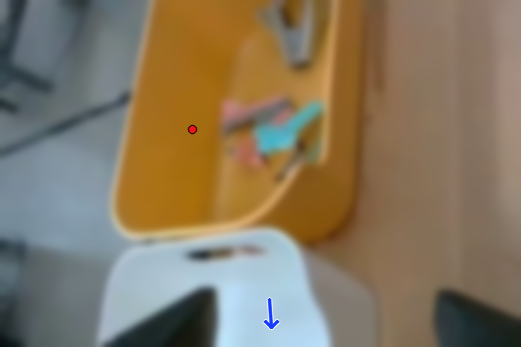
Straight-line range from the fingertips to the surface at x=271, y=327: 16 cm.
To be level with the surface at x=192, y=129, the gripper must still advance 23 cm.
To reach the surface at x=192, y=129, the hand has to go left.
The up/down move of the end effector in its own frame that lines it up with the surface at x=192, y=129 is 2 cm up.
